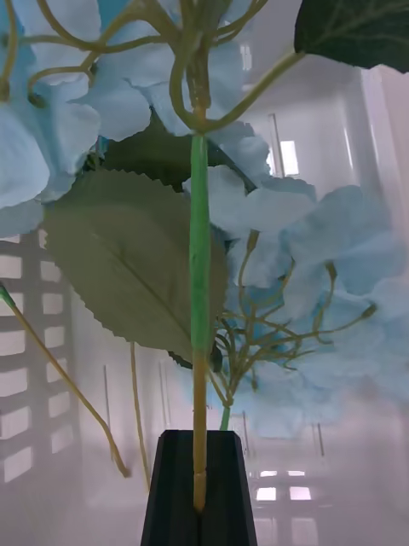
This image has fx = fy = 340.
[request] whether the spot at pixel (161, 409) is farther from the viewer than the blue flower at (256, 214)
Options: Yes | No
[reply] Yes
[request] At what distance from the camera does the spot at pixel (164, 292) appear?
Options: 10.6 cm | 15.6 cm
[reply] 15.6 cm
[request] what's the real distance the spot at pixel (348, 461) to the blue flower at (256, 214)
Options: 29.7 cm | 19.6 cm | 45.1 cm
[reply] 19.6 cm
